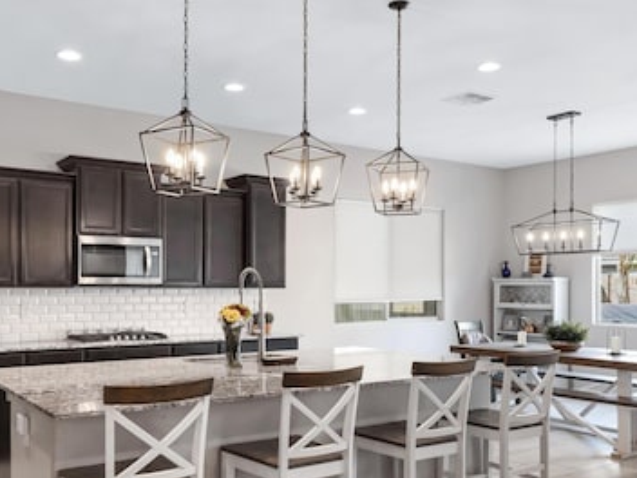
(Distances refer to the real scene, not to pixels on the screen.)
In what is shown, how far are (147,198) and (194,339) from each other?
131cm

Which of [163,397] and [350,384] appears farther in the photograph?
[350,384]

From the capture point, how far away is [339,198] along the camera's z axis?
8.12m

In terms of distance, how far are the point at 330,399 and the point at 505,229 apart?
669cm

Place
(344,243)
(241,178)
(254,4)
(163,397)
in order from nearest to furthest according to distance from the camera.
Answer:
(163,397) < (254,4) < (241,178) < (344,243)

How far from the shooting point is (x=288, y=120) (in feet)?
23.1

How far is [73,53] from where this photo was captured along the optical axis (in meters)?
4.97

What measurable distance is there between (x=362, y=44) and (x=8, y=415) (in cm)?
324

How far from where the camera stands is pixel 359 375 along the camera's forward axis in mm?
3097

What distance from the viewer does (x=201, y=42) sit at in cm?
480

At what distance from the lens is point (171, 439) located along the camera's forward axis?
8.35 ft

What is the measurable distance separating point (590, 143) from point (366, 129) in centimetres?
263

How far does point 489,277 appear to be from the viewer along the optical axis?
31.7 ft

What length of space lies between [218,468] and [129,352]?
268cm

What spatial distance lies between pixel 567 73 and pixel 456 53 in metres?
1.03

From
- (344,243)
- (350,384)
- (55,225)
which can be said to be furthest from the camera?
(344,243)

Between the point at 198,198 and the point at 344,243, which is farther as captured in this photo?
the point at 344,243

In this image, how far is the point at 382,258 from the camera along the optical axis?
8605 millimetres

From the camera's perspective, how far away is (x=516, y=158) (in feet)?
30.0

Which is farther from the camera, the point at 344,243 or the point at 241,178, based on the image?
the point at 344,243

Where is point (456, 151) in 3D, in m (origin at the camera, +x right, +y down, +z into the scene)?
(1.63, -1.03, 8.66)

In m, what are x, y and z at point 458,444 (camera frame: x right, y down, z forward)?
(0.70, 1.04, 3.57)

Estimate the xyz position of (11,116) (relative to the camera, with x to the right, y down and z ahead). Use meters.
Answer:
(-2.58, -1.03, 5.89)
